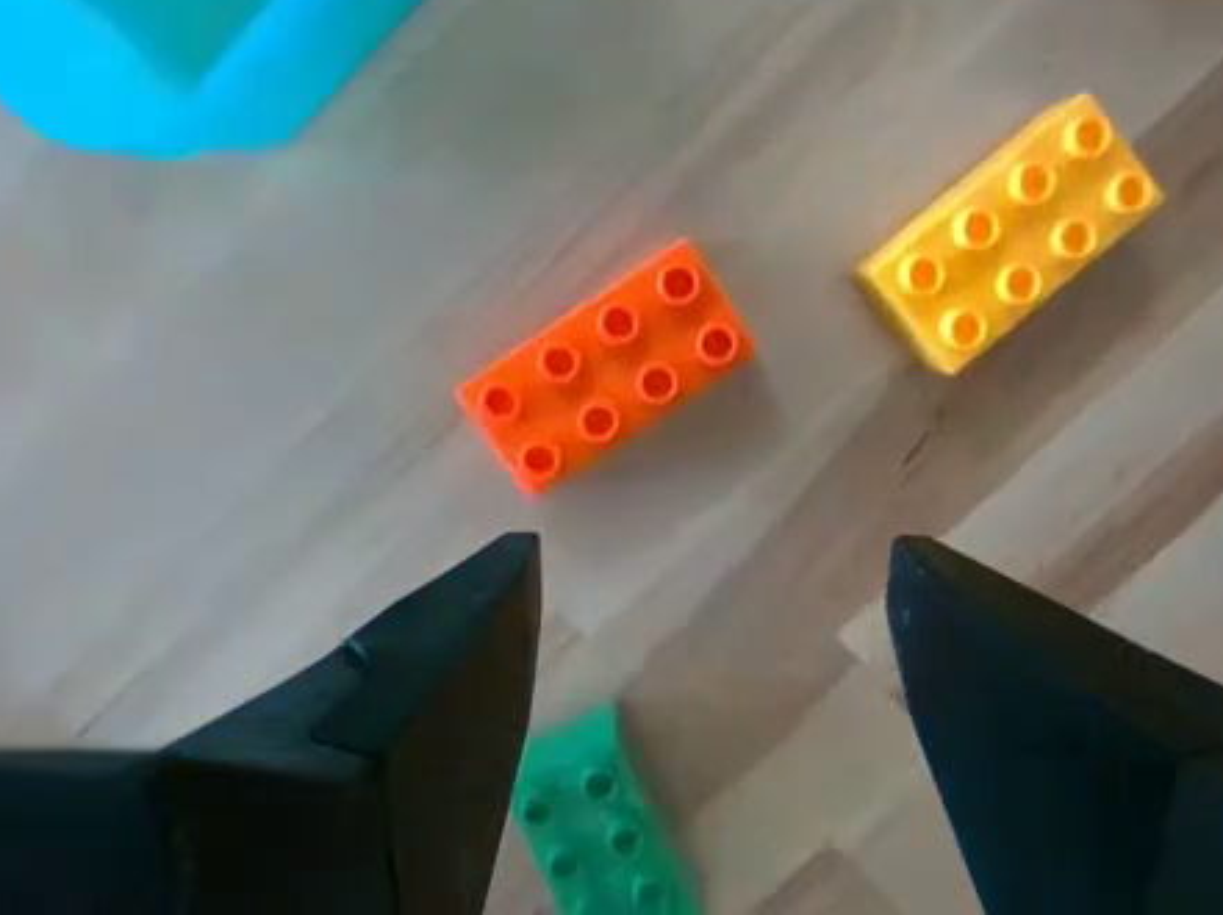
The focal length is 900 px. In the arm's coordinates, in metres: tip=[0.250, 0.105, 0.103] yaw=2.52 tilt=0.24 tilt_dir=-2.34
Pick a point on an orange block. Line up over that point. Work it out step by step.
Orange block: at (605, 370)
Where the gripper would land: (673, 447)
Gap right in the picture ≈ -0.016 m
Gap up in the picture ≈ 0.021 m
Picture right, in the arm's axes = (cos(yaw), sin(yaw)) = (cos(2.52), sin(2.52)) = (-0.813, 0.582)
Picture up, in the arm's axes = (-sin(yaw), cos(yaw)) = (-0.582, -0.813)
Move = gap right × picture right + gap up × picture up = -0.016 × (-0.813, 0.582) + 0.021 × (-0.582, -0.813) = (0.001, -0.026) m
Goal = tip + move = (0.250, 0.105) + (0.001, -0.026) = (0.251, 0.079) m
Length of the move = √(0.001² + (-0.026)²) = 0.026 m
Already lined up (within 0.02 m)? 0.026 ≥ 0.02, so no
